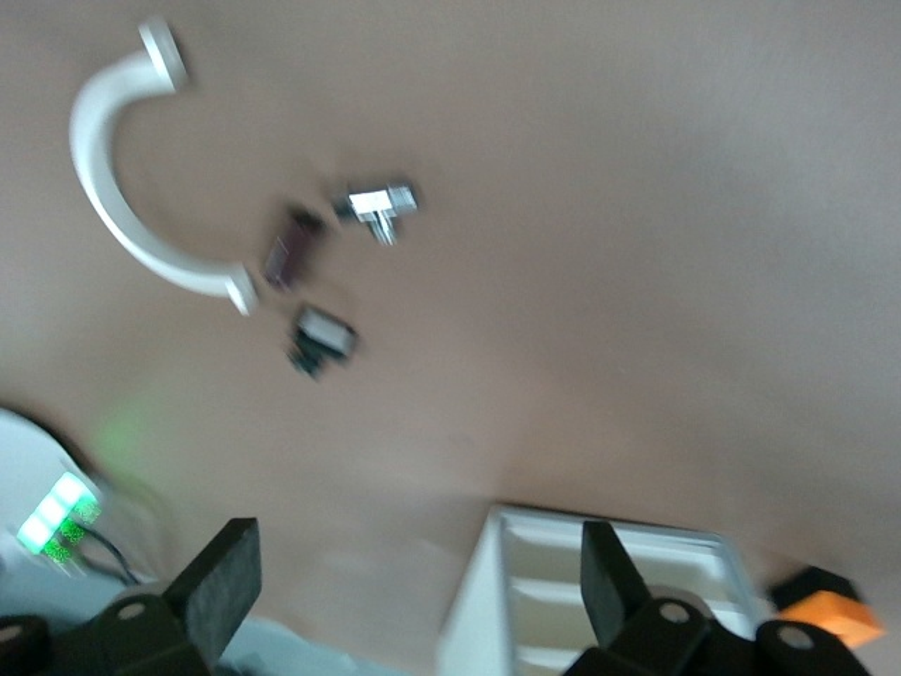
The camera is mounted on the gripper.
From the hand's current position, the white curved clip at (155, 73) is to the left.
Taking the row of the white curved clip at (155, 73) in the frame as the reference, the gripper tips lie below it.
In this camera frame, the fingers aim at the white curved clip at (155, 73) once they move up.
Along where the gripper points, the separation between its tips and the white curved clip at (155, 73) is 201mm.
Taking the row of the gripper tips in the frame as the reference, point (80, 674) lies below it.
